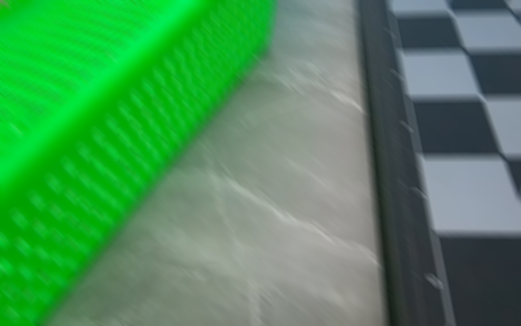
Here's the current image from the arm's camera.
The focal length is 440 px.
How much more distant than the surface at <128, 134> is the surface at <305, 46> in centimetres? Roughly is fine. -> approximately 11cm
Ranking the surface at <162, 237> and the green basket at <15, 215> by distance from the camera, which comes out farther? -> the surface at <162, 237>
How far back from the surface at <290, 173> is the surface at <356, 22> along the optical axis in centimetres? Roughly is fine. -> approximately 8cm
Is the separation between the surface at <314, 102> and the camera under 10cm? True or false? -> false
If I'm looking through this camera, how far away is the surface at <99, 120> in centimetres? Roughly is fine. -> approximately 16cm
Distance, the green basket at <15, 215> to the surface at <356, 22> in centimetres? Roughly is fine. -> approximately 25cm
